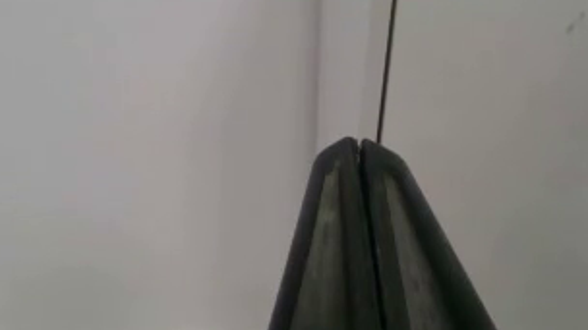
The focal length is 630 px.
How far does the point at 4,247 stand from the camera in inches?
21.98

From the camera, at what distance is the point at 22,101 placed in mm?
471

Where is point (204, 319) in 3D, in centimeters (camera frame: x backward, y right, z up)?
(-60.7, -8.6, -15.0)

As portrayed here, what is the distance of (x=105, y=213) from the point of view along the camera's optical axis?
0.539 meters

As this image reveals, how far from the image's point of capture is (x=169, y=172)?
1.683 feet

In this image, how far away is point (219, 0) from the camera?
0.427 metres

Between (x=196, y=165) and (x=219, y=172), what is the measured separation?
0.020 meters

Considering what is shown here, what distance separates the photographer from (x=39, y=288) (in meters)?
0.580

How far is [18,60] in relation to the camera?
45.1 centimetres

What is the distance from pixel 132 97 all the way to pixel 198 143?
6.1 centimetres

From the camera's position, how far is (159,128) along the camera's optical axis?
48.8 cm

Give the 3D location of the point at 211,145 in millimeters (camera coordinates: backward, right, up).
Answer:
(-497, -64, 15)

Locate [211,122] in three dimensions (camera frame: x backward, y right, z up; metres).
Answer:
(-0.484, -0.062, 0.032)

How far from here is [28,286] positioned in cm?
57.9
